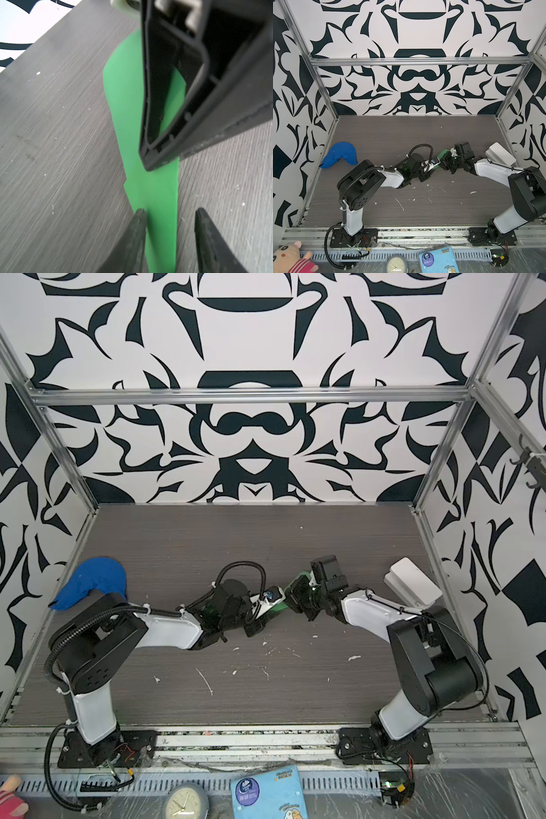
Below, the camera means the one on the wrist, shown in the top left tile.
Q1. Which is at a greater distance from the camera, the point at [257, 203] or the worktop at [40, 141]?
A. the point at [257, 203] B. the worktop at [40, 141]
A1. B.

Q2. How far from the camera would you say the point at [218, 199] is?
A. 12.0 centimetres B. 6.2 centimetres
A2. A.

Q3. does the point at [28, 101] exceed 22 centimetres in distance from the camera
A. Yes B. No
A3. A.

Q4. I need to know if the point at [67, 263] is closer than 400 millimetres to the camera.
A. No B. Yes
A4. B.

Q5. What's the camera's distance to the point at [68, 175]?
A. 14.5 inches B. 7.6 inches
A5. B.

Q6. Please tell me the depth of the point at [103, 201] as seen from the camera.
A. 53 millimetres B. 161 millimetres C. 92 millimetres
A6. B.

